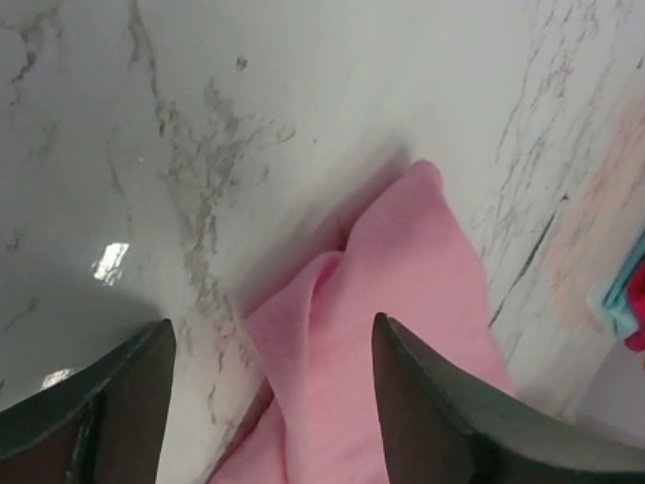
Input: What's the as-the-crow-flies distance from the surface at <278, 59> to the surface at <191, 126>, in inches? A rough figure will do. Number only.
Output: 1
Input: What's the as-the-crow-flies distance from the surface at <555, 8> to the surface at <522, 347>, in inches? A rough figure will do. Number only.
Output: 11
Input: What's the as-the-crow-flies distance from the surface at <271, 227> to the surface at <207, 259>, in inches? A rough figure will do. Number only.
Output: 1
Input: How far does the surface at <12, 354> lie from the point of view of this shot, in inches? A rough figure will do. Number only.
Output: 5
